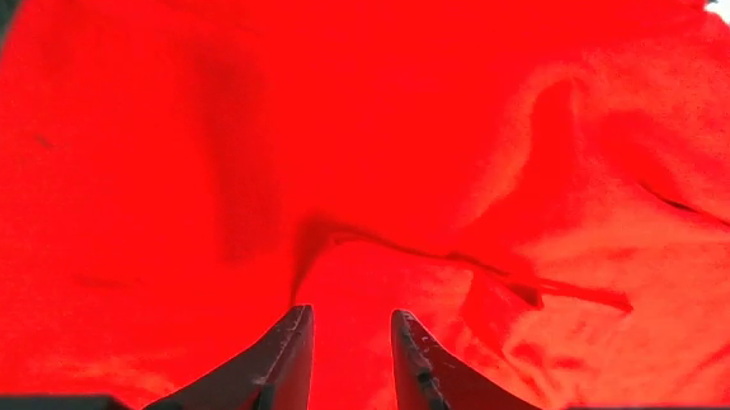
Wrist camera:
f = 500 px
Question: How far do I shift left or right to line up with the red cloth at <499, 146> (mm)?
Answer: Right: 51 mm.

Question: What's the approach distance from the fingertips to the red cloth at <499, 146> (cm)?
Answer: Approximately 6.1 cm.

